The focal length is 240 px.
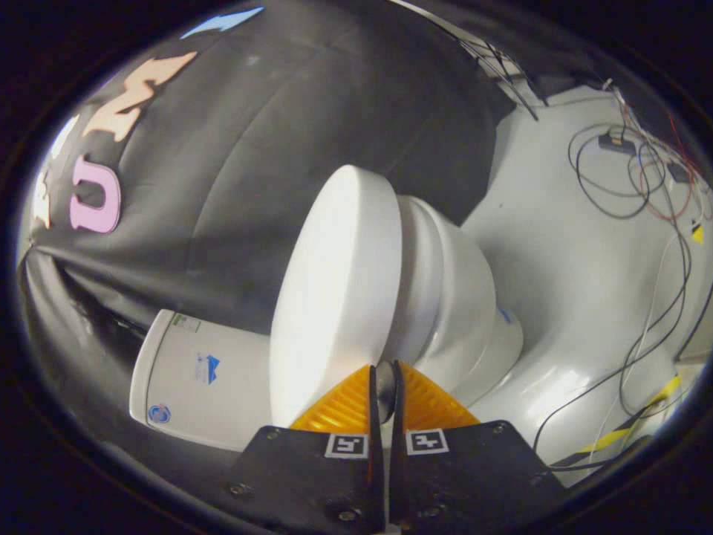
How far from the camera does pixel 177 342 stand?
0.371 meters

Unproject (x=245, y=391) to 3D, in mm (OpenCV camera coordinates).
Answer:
(-213, 259, 362)

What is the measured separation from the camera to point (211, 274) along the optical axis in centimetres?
66.2

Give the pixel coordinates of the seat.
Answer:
(417, 275)

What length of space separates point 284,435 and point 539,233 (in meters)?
0.555

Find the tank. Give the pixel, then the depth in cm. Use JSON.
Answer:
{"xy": [203, 371], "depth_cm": 35.2}

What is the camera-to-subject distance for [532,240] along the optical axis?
0.417 m

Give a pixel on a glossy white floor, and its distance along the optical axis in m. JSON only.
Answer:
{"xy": [567, 259], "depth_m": 0.325}

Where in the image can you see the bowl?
(471, 313)

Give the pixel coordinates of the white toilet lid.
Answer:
[336,296]

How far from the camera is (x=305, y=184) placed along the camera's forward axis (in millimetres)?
544

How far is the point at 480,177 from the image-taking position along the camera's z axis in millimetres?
588

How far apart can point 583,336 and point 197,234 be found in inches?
35.38

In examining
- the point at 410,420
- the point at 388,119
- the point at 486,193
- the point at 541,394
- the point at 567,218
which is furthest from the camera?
the point at 486,193

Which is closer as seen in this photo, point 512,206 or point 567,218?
point 567,218

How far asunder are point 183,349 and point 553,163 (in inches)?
37.36

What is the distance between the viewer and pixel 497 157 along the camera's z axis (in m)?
0.587

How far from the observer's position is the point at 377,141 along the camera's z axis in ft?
1.629

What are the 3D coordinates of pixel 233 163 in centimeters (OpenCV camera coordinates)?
(-29.7, -28.2, 47.7)

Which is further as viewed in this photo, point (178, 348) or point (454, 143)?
point (454, 143)

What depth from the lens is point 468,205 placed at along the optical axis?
626mm
